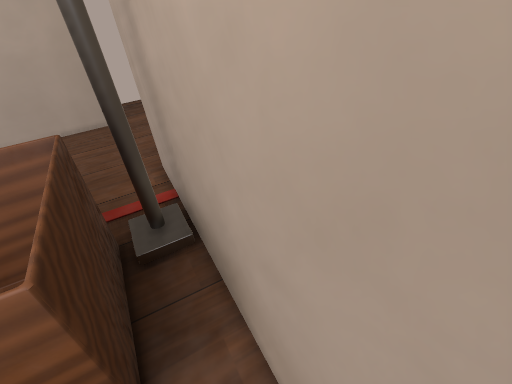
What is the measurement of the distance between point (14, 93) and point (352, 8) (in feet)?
6.286

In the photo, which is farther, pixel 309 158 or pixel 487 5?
pixel 309 158

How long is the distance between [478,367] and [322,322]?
0.132 meters

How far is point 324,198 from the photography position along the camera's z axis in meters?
0.164

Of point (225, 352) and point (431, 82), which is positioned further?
point (225, 352)

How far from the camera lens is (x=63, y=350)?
1.107 feet

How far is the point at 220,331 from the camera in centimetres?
59.5

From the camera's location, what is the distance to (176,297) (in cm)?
67.3

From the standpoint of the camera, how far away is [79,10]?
0.510 m

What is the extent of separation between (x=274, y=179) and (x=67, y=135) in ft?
6.076

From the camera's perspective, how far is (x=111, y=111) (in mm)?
611

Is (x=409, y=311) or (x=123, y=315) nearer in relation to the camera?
(x=409, y=311)

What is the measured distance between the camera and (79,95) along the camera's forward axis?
1.583 metres

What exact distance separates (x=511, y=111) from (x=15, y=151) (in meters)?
0.799

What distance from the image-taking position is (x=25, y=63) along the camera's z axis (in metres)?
1.413

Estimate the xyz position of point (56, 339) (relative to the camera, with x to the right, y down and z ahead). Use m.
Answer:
(-0.233, 0.172, 0.325)

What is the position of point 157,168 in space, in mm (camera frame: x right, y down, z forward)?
(-430, -103, 1215)

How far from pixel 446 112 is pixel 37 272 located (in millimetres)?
381

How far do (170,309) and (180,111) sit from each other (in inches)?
17.89

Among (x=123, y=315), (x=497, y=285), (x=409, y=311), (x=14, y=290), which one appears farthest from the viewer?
(x=123, y=315)

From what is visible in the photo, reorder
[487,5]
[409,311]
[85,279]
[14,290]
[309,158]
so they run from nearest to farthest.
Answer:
[487,5] < [409,311] < [309,158] < [14,290] < [85,279]

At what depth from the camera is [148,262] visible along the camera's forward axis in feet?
2.524

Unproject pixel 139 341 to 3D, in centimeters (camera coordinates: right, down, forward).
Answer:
(-24.8, 31.8, 59.3)
